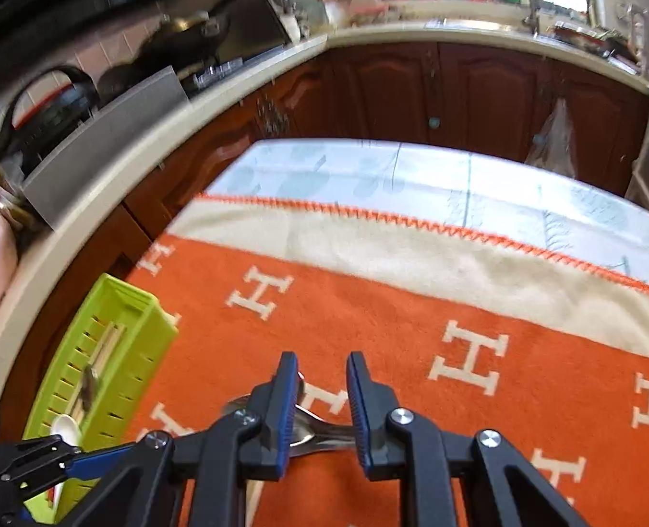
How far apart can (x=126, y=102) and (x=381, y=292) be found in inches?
19.57

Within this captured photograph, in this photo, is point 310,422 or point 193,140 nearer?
point 310,422

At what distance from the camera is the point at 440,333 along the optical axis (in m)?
0.19

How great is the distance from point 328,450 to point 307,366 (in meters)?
0.06

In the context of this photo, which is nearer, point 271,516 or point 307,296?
point 271,516

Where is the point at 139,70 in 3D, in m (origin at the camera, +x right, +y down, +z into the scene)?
(-0.492, -0.535, 0.547)

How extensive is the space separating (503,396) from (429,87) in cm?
92.9

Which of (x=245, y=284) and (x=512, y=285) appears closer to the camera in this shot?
(x=512, y=285)

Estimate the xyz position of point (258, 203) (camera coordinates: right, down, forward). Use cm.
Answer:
(-7.7, -7.1, 33.4)

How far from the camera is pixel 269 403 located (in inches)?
3.35

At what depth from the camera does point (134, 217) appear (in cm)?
40.0

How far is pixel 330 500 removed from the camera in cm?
13.2

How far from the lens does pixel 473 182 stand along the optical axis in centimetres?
28.0

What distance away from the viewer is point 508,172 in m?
0.28

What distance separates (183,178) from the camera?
0.47 metres

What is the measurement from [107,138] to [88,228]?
0.16 m

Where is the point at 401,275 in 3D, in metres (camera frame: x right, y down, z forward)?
(0.060, 0.009, 0.224)

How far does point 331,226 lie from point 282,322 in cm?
10.6

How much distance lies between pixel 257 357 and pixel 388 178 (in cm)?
22.9

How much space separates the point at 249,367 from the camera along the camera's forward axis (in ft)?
0.67

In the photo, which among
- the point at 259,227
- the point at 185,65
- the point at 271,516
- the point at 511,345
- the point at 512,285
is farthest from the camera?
the point at 185,65

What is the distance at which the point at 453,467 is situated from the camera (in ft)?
0.20

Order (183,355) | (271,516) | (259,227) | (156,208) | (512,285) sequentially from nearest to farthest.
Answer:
(271,516) → (512,285) → (183,355) → (259,227) → (156,208)
